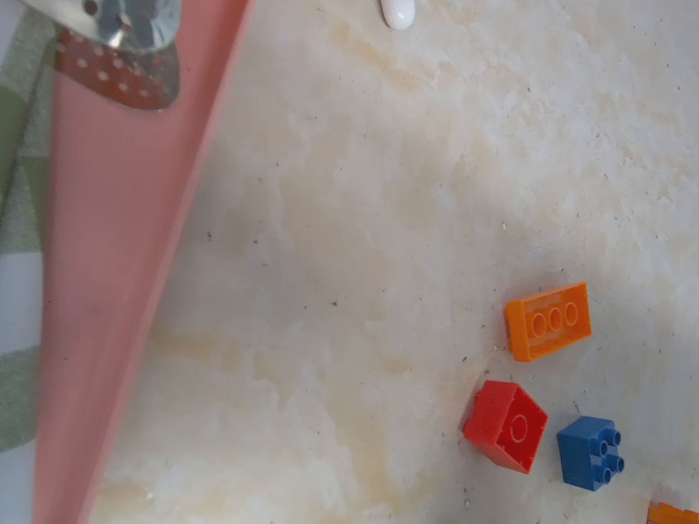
Q: Do you know how wide the blue brick located at x=591, y=462 is (inches)? Return JSON.
A: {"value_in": 1.3}
Q: Q: distance between the blue brick located at x=591, y=462 and the orange long brick located at x=682, y=519 (inches)? Return JSON.
A: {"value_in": 4.9}
Q: Is the orange long brick located at x=682, y=519 nearer the camera than the blue brick located at x=591, y=462, or is it the reverse? Return JSON.
A: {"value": "blue brick"}
